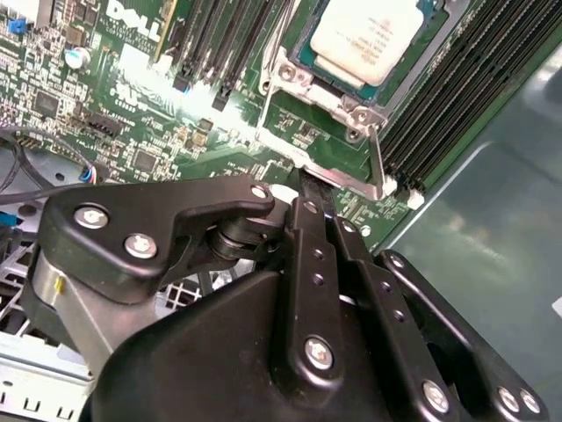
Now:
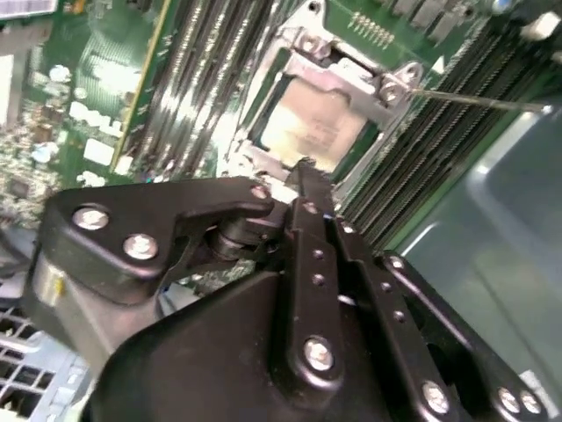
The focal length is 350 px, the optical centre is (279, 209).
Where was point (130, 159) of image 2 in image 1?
[170, 59]
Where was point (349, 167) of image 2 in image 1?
[399, 78]
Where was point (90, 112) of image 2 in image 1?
[126, 11]
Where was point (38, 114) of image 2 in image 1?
[71, 13]
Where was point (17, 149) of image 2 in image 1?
[47, 56]
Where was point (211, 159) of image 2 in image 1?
[253, 69]
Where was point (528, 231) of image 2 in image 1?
out of view
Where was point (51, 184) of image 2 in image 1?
[81, 99]
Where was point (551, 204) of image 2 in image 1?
out of view
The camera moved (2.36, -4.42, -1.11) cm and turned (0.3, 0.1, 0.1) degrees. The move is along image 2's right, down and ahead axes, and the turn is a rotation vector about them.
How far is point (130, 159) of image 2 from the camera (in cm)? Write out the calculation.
Same point in image 1: (170, 59)
Lens distortion: small
Corrected for the turn = (170, 59) rotated by (-0.3, -0.1, -0.1) degrees = (169, 61)
Parallax in y = 61 - 159 = -98 px
Pixels from centre = 61 - 209 = -148 px
Depth = (focal length · move down - pixels from centre · move ahead) / parallax = (350 · (-4.42) - (-148) · (-1.11)) / (-98) = (-1547 - 164.28) / (-98) = -1711.28 / (-98) = 17.5 cm
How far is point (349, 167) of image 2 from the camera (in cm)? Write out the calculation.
Same point in image 1: (399, 78)
Lens distortion: small
Corrected for the turn = (399, 78) rotated by (-0.3, -0.1, -0.1) degrees = (398, 80)
Parallax in y = 80 - 167 = -87 px
Pixels from centre = 80 - 209 = -129 px
Depth = (focal length · move down - pixels from centre · move ahead) / parallax = (350 · (-4.42) - (-129) · (-1.11)) / (-87) = (-1547 - 143.19) / (-87) = -1690.19 / (-87) = 19.4 cm
